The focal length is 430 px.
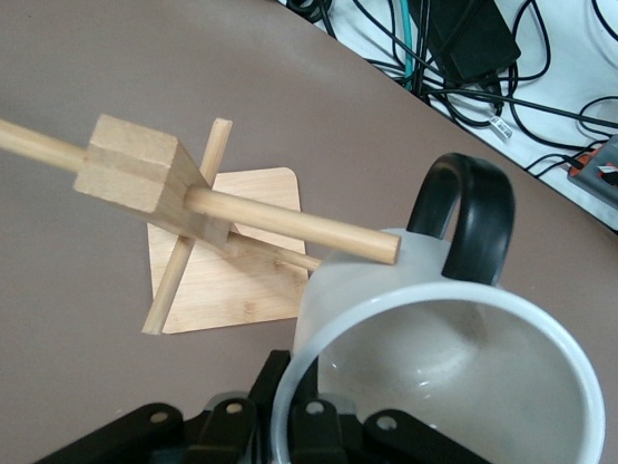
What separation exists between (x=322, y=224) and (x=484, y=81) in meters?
0.446

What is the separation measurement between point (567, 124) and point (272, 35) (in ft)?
1.217

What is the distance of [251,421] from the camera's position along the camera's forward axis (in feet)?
0.366

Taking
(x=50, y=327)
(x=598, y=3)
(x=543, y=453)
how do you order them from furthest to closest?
(x=598, y=3), (x=50, y=327), (x=543, y=453)

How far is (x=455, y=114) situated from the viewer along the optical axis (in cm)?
50.6

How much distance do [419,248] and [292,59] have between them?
40.1 centimetres

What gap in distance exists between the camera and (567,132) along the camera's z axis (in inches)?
20.37

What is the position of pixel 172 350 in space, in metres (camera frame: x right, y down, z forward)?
(-0.141, 0.122, 0.448)

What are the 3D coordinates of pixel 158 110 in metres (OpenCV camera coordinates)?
(-0.163, -0.131, 0.468)

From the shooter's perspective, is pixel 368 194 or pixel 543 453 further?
pixel 368 194

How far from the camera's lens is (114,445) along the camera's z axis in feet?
0.334

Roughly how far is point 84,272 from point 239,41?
300 millimetres

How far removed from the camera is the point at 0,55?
1.506ft

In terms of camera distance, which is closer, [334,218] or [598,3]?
[334,218]

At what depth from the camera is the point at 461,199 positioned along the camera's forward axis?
0.116 metres

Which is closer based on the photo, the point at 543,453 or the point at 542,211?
the point at 543,453

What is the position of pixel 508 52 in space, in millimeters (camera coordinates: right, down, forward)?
(230, -206, 488)

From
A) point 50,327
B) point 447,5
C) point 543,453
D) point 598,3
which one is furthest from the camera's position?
point 598,3

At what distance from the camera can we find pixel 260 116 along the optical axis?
0.477 m

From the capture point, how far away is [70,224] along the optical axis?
1.475 ft

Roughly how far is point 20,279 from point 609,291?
25.57 inches

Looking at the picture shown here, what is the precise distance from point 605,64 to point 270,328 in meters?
0.525

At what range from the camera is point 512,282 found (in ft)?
1.600
